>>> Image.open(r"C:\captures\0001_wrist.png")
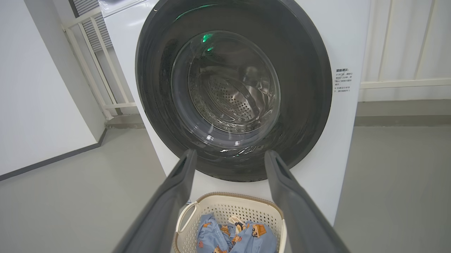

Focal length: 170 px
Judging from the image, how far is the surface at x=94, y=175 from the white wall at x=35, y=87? 0.752 m
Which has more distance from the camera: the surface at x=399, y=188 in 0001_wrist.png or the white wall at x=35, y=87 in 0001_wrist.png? the white wall at x=35, y=87 in 0001_wrist.png
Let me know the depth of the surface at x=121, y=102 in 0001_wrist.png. 1.612 m
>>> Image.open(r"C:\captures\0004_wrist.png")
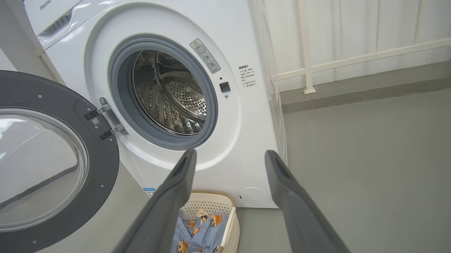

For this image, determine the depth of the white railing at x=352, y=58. 0.992 m
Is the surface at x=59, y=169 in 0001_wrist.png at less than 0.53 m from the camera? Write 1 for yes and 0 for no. 0
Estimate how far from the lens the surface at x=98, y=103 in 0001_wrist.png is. 1.642 m
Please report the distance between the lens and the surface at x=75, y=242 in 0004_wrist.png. 0.715 m
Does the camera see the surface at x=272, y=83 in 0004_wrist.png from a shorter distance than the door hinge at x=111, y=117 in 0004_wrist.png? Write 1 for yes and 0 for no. 1
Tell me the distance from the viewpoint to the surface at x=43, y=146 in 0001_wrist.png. 1.231 m
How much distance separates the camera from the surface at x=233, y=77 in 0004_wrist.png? 0.384 m
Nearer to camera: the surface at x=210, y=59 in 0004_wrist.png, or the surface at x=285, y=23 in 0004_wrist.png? the surface at x=210, y=59 in 0004_wrist.png
